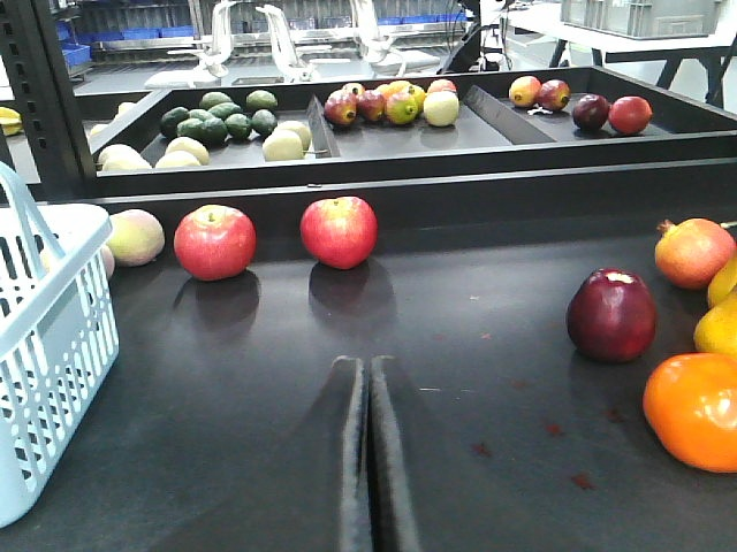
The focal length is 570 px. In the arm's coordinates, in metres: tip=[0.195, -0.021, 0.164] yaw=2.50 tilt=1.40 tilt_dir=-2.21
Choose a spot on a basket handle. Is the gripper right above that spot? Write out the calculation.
Basket handle: pixel (21, 201)
Spot straight below the gripper: below the image
Gap right in the image ~ -0.240 m
Gap up in the image ~ 0.283 m
Image right, in the arm's axes = (cos(yaw), sin(yaw)) = (cos(2.50), sin(2.50)) = (-0.801, 0.598)
Image up, in the arm's axes = (-sin(yaw), cos(yaw)) = (-0.598, -0.801)
Move = gap right * image right + gap up * image up = -0.240 * (-0.801, 0.598) + 0.283 * (-0.598, -0.801) = (0.023, -0.370) m
New position = tip + move = (0.195, -0.021) + (0.023, -0.370) = (0.218, -0.391) m
Distance to move = sqrt(0.023**2 + (-0.370)**2) = 0.371 m
Lined up (within 0.02 m)? 0.371 >= 0.02, so no
